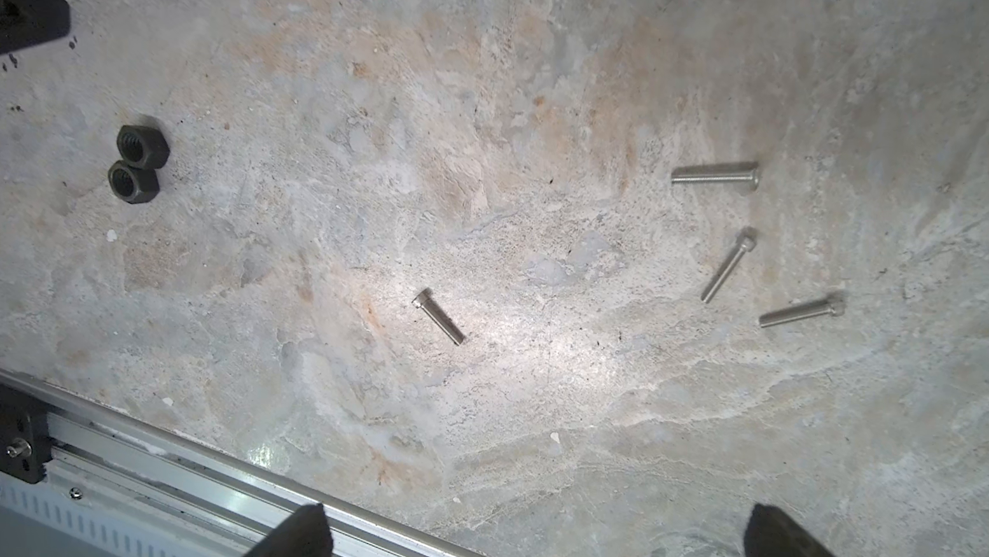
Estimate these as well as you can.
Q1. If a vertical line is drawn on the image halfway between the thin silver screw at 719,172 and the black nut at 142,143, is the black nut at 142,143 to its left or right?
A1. Left.

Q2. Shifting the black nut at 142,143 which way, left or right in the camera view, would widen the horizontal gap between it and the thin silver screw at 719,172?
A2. Left.

